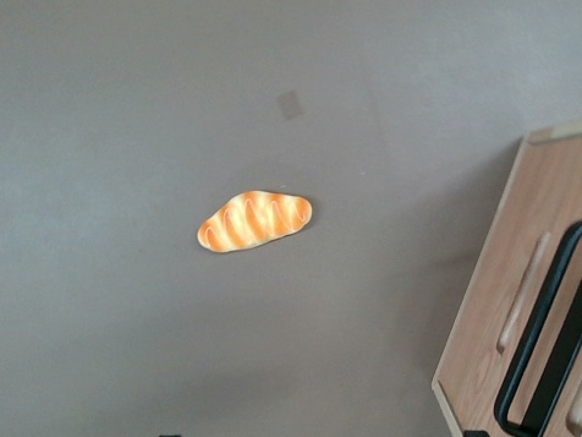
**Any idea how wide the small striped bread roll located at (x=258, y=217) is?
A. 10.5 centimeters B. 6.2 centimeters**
B.

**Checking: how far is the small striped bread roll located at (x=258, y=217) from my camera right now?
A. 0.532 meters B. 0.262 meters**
A.

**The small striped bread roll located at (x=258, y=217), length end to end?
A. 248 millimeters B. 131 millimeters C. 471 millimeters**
B.

